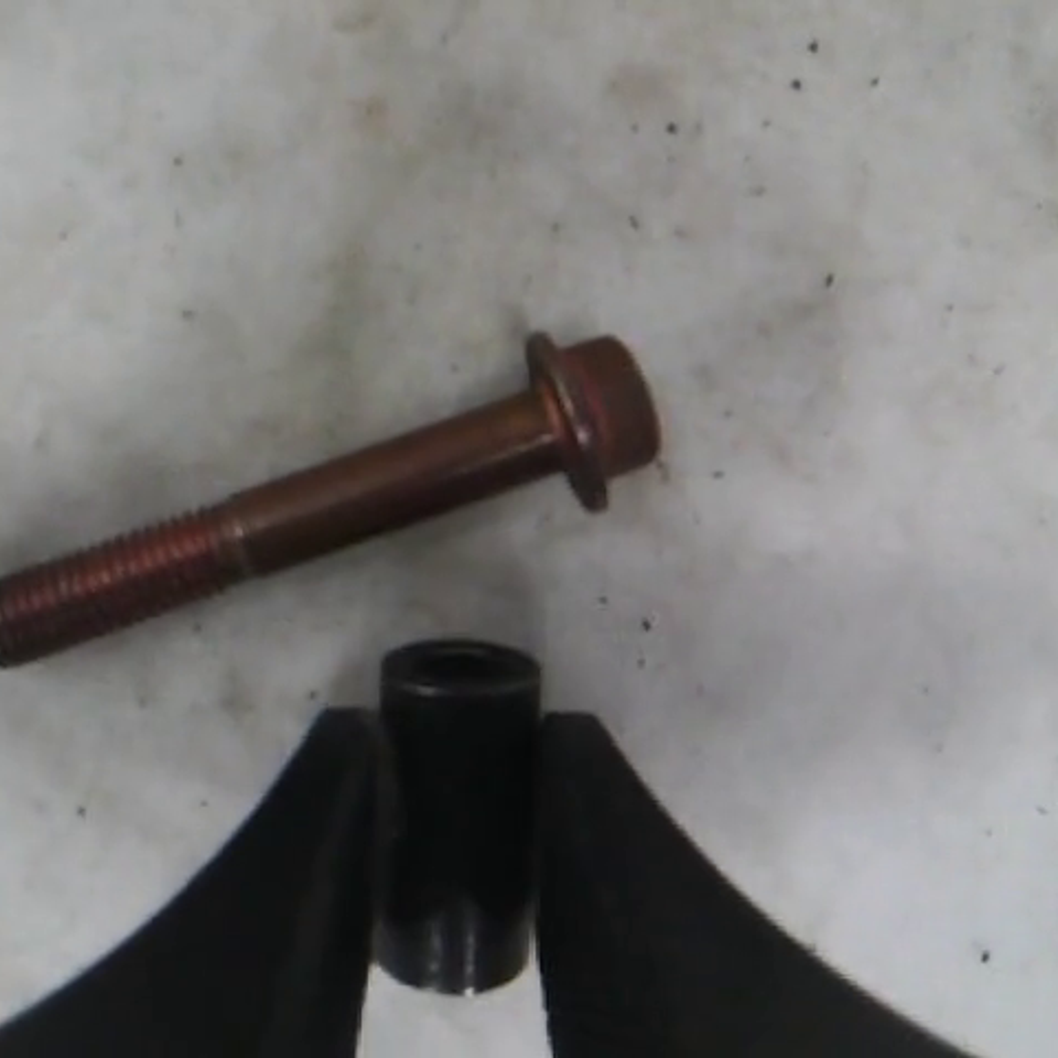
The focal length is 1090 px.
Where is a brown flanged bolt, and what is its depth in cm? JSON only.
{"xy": [327, 497], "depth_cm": 11.3}
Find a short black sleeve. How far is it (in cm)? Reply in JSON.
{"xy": [457, 862], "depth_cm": 10.7}
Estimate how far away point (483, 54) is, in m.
0.12
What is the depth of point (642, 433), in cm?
11.3
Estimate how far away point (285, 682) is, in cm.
12.7
